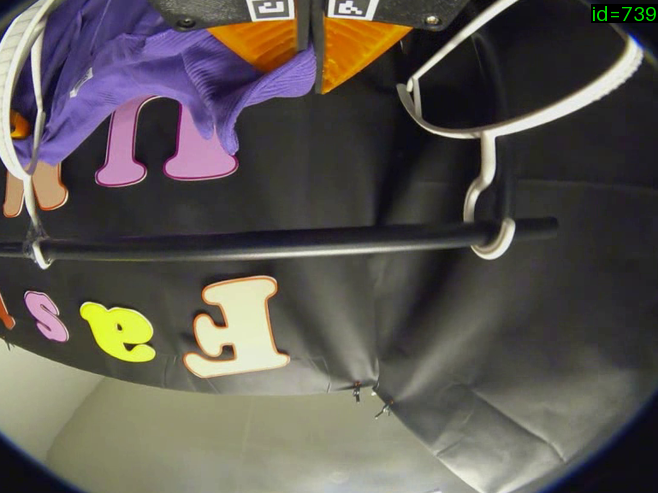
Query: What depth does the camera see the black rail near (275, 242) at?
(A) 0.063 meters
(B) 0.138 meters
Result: (B)
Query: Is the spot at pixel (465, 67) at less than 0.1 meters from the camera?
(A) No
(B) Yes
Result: (A)
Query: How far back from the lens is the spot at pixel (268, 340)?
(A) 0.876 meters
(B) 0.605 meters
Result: (B)
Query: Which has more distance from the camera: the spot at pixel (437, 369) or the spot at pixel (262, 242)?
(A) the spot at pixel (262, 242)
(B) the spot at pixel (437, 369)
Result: (B)
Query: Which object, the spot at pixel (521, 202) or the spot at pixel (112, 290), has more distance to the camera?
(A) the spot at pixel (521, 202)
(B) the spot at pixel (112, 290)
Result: (B)
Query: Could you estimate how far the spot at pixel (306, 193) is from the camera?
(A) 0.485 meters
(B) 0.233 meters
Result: (A)
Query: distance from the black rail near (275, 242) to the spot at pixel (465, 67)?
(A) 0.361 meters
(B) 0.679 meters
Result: (A)
